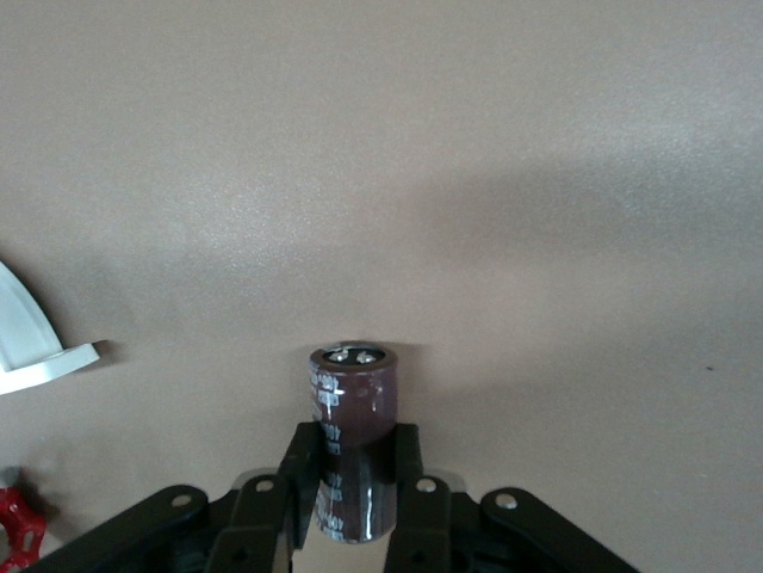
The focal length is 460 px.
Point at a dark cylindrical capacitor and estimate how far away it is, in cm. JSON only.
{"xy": [353, 375], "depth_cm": 14.4}
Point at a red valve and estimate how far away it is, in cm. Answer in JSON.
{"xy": [25, 525], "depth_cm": 19.2}
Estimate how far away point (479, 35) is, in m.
0.150
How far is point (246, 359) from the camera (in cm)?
17.9
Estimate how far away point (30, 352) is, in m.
0.175
